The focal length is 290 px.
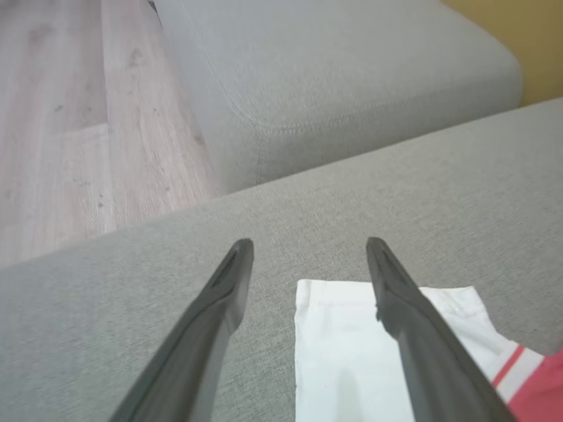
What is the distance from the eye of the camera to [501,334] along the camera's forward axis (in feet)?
0.538

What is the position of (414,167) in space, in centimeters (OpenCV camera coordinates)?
(13.3, -4.3, 27.7)

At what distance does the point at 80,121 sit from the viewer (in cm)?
94.6

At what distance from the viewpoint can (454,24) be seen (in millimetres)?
500

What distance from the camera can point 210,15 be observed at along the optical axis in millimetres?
543

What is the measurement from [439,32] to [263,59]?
0.312 m

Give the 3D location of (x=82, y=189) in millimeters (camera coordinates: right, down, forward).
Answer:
(-516, -55, 781)

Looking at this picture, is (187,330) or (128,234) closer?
(187,330)

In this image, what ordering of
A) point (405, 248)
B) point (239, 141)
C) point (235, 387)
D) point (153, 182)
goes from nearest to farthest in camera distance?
point (235, 387) < point (405, 248) < point (239, 141) < point (153, 182)

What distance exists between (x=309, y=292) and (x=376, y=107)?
30.9 cm

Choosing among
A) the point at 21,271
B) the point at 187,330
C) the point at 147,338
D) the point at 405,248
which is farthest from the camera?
the point at 21,271

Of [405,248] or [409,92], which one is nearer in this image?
[405,248]

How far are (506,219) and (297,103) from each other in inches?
11.01

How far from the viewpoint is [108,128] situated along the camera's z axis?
91.9 centimetres

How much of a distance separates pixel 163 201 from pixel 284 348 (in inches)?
25.76

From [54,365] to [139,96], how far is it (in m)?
1.019

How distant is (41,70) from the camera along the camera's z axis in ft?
3.756

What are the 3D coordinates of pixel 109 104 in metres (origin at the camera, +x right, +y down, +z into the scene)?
(-0.565, -0.350, 0.993)

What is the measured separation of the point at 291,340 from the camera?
17.5 cm

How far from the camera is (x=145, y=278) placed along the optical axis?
216mm

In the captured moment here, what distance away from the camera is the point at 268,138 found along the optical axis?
1.259ft

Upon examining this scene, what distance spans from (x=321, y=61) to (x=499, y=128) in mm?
254

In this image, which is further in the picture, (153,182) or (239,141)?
(153,182)
